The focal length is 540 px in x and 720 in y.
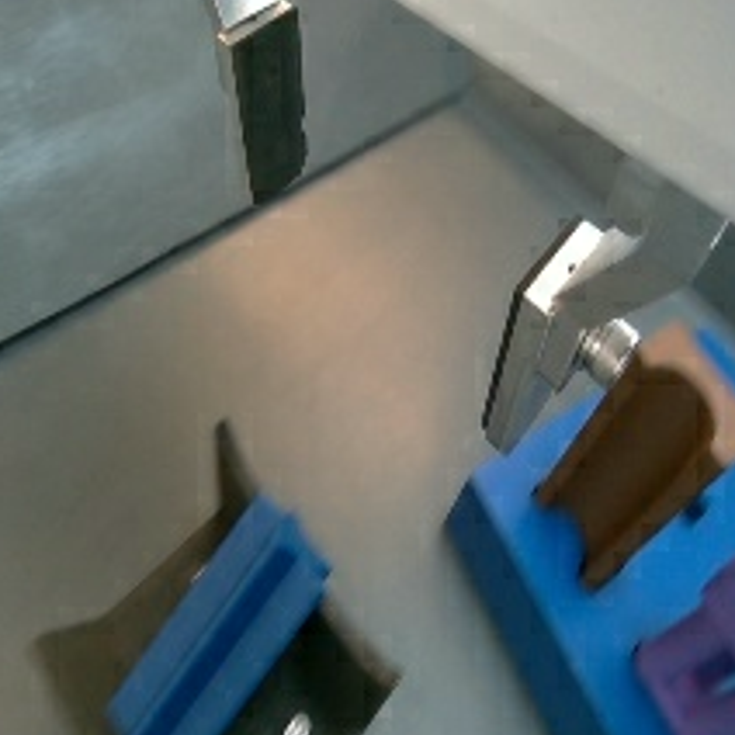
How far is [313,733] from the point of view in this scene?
10.30 inches

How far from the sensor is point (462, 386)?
39.5cm

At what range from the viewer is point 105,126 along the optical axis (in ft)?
1.18

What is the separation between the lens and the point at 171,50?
38.6 cm

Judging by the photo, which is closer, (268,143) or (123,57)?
(268,143)

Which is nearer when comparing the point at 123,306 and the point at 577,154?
the point at 123,306

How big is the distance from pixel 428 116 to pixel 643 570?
1.259 ft

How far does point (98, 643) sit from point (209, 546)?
6.5cm

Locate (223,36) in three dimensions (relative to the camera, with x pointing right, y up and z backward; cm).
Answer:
(-3.7, 6.5, -14.1)

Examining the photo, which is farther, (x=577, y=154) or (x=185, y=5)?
(x=577, y=154)

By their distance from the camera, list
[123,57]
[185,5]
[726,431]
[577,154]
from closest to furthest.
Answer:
1. [726,431]
2. [123,57]
3. [185,5]
4. [577,154]

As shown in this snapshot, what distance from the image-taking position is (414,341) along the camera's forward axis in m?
0.41

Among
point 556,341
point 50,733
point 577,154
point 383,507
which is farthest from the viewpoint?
point 577,154

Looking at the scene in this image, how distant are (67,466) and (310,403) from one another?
0.486ft

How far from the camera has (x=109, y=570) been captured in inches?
11.20

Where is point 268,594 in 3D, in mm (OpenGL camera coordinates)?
(-40, -70, -218)

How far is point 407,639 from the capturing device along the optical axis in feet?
0.99

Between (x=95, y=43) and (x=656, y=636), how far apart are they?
422mm

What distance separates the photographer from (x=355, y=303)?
0.41m

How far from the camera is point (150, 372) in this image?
34.6cm

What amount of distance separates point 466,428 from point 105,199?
0.27 metres

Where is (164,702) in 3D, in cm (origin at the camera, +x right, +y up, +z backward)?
(-8.1, -10.1, -21.1)

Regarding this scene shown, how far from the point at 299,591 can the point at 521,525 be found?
0.13 m
